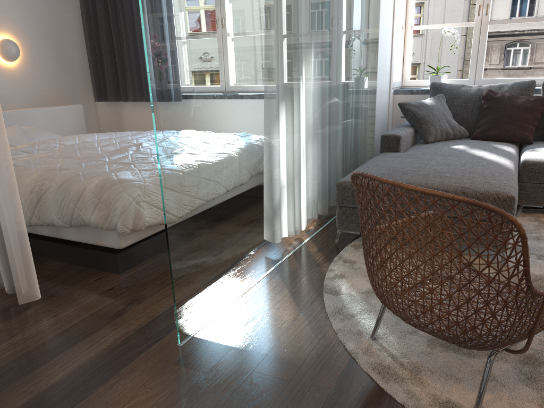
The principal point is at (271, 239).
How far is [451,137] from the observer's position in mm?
3837

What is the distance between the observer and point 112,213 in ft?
7.95

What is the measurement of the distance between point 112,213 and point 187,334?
858mm

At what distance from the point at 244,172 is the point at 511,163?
6.14ft

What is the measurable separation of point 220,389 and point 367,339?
2.05 ft

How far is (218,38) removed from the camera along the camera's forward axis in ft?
6.13

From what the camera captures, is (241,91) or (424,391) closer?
(424,391)

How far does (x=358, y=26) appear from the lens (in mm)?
3375

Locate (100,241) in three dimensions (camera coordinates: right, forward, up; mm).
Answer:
(-936, 2567, -14)

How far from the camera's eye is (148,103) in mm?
5135

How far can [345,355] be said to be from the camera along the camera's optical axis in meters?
1.81

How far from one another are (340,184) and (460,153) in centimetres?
107

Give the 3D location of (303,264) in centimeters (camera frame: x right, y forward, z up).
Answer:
(17, 264, -14)

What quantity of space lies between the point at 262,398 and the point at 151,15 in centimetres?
131

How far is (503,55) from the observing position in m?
52.2

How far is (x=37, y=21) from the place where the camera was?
4.69 metres

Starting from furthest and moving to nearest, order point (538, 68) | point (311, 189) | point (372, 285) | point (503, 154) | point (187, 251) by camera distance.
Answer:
point (538, 68) → point (503, 154) → point (311, 189) → point (187, 251) → point (372, 285)

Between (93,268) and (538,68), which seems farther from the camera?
(538,68)

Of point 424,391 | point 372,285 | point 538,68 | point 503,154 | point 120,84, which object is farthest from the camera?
point 538,68

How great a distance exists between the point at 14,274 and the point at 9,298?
12.3 inches

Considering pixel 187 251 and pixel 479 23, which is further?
pixel 479 23

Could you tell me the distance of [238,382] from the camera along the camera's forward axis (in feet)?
5.48

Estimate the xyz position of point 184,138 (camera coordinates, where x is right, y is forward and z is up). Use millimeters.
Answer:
(-328, 1753, 377)
